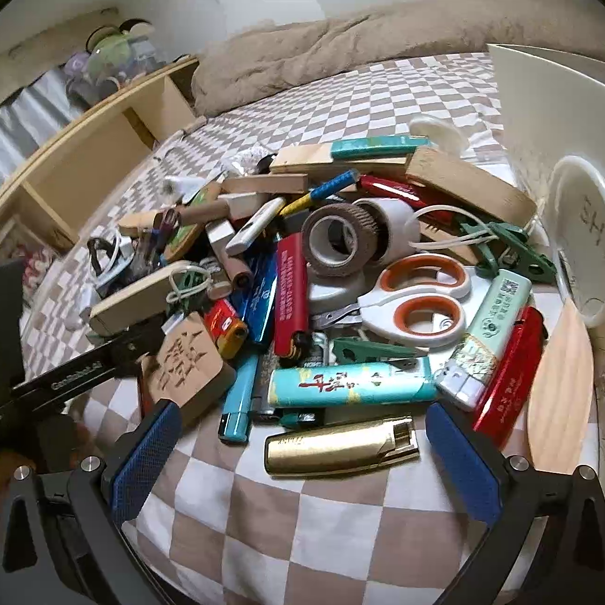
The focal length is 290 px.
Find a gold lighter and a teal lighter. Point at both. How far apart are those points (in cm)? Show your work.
Gold lighter: pixel (342, 448), depth: about 12.0 cm
Teal lighter: pixel (349, 385), depth: about 13.0 cm
Difference across the image: about 2.8 cm
Depth difference = 13.0 - 12.0 = 1.0 cm
Distance = sqrt(difference across the image^2 + depth difference^2) = sqrt(2.8^2 + 1.0^2) = 3.0 cm
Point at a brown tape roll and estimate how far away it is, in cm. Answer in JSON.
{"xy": [340, 235], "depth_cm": 17.3}
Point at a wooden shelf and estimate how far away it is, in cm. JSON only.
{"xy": [82, 160], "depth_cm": 69.1}
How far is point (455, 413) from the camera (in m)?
0.09
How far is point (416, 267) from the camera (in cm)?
16.7
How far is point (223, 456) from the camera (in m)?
0.15
